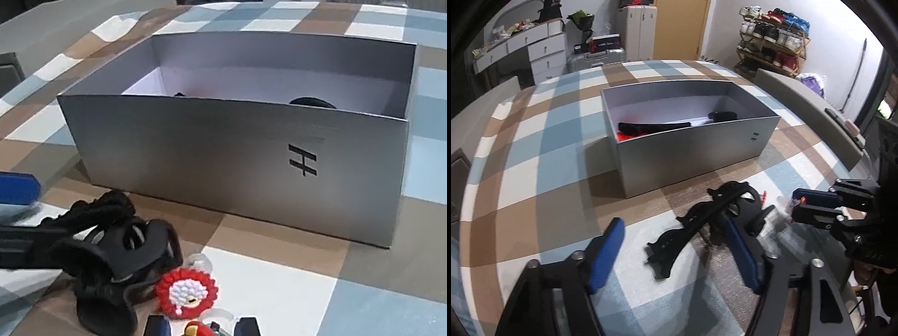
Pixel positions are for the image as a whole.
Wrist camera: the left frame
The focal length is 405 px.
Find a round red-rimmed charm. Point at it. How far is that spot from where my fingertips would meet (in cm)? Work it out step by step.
Where the fingertips would meet: at (206, 335), depth ≈ 12.9 cm
Round red-rimmed charm: at (188, 290), depth ≈ 15.4 cm
Ahead = object depth - fingertip depth = 15.4 - 12.9 = 2.5 cm
Right of the fingertips ≈ -0.7 cm
Down from the fingertips ≈ -1.1 cm
Straight-line distance = √(ahead² + right² + down²) = √(2.5² + (-0.7)² + (-1.1)²) = 2.8 cm
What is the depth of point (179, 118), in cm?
17.8
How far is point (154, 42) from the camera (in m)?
0.266
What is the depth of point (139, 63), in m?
0.261
